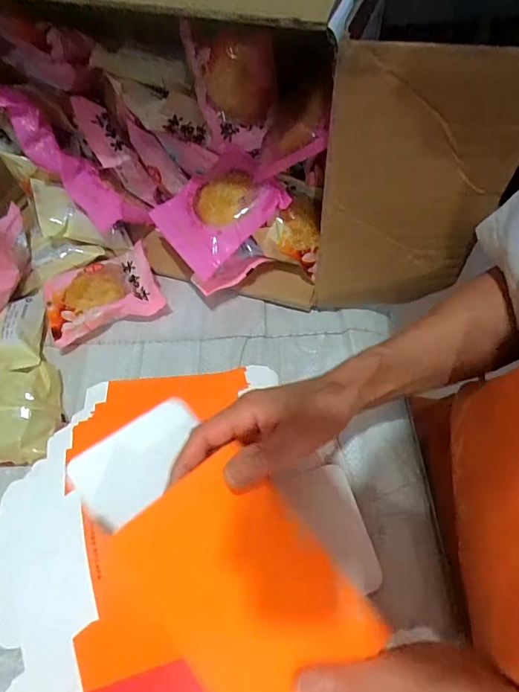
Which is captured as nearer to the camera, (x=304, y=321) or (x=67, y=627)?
(x=67, y=627)

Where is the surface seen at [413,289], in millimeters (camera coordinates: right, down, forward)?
(152, -56, 456)

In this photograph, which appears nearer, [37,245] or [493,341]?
[493,341]

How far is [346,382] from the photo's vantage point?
319mm

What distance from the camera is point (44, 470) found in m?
0.40

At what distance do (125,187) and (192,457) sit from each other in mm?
370

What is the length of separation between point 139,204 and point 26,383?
0.24m

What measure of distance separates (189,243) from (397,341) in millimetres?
225

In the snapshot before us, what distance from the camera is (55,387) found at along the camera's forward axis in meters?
0.46

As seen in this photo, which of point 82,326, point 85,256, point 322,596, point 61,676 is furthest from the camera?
point 85,256

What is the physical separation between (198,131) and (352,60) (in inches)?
9.41

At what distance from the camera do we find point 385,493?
393 mm

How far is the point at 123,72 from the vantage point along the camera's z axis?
1.584 ft

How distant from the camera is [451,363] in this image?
0.36 metres

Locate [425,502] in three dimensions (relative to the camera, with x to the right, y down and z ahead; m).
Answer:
(0.140, 0.132, 0.390)

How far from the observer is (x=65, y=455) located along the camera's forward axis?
39.6 centimetres

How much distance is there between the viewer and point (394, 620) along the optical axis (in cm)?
34.5

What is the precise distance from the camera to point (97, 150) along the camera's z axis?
51.1cm

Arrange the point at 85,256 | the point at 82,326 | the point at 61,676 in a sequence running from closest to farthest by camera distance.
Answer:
the point at 61,676, the point at 82,326, the point at 85,256

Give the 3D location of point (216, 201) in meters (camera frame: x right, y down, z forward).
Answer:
(-0.043, -0.142, 0.457)

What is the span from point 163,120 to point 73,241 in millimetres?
170

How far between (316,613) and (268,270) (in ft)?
1.11

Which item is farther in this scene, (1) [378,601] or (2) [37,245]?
(2) [37,245]
